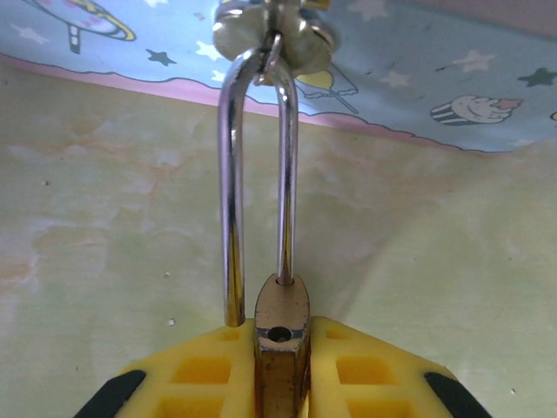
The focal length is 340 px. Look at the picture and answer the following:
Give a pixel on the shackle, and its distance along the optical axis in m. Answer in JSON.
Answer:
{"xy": [230, 174], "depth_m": 0.070}

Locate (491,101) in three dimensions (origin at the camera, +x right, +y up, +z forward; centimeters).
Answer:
(5.3, 2.6, 8.4)

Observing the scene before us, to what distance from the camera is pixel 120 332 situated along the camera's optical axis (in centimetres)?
9.8

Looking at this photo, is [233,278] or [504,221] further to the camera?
[504,221]

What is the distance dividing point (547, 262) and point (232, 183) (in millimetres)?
109

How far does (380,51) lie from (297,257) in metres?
0.060

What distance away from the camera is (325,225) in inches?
4.17

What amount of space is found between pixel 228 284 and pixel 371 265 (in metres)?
0.049

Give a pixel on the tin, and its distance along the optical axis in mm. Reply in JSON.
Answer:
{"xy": [418, 78], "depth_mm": 79}

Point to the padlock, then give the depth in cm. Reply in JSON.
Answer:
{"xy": [281, 348], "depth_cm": 7.0}

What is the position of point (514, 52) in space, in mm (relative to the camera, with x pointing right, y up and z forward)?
(47, 31, 67)

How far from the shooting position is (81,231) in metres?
0.099

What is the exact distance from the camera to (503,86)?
0.254 feet

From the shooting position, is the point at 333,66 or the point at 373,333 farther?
the point at 373,333

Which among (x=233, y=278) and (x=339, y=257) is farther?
(x=339, y=257)

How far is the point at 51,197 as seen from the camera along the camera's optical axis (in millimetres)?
99

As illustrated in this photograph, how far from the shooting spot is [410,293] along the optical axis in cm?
10.7

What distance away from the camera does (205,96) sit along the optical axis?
10.2cm

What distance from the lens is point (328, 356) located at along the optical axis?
0.230 ft
